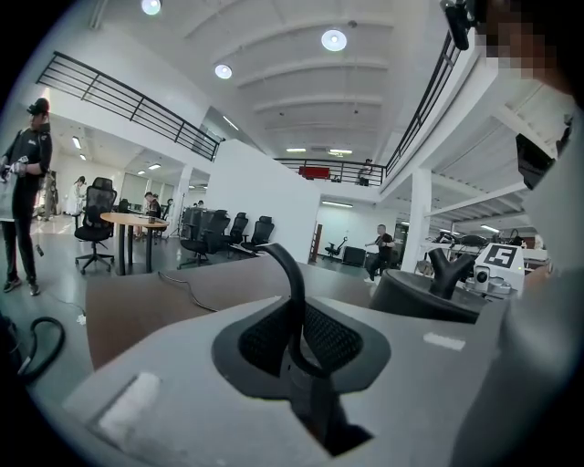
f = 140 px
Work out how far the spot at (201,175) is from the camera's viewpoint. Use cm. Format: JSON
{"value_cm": 418}
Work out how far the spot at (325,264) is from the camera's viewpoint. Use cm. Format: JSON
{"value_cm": 418}
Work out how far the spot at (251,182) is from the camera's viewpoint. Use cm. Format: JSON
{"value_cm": 333}
